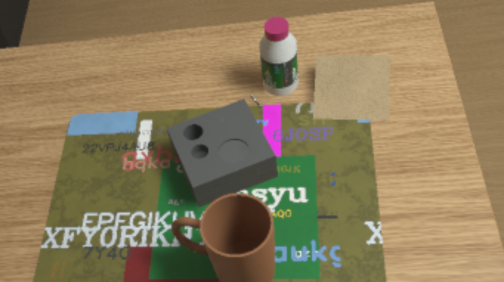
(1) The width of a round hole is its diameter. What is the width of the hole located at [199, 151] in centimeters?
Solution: 2.2
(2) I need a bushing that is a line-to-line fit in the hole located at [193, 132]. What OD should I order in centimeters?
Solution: 2.5
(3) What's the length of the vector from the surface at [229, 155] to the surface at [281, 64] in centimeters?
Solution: 14.3
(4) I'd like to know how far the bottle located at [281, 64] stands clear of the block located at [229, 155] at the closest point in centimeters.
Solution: 5.5
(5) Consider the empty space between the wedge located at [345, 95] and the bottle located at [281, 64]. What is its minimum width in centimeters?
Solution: 2.3
